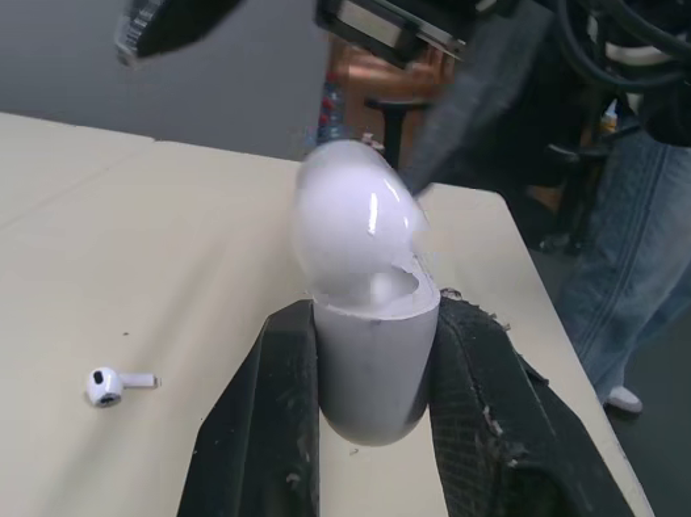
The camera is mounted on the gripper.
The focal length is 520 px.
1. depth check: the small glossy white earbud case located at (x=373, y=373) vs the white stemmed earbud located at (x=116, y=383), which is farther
white stemmed earbud
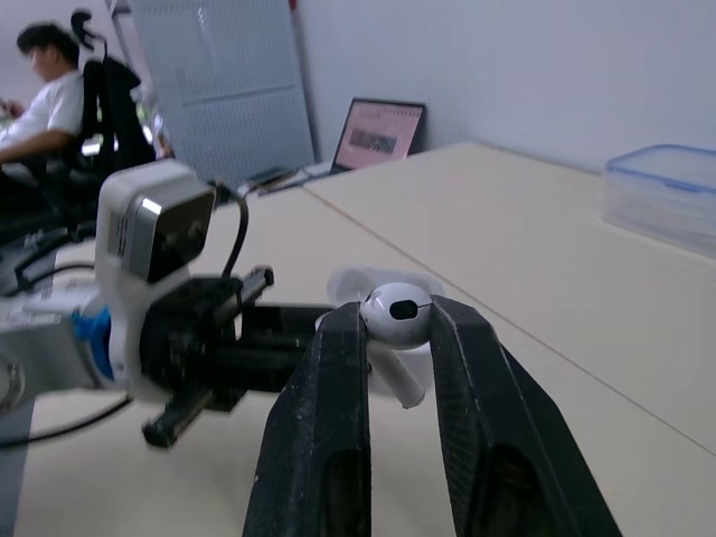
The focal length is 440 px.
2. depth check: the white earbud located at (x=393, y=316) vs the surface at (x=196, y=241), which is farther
surface at (x=196, y=241)
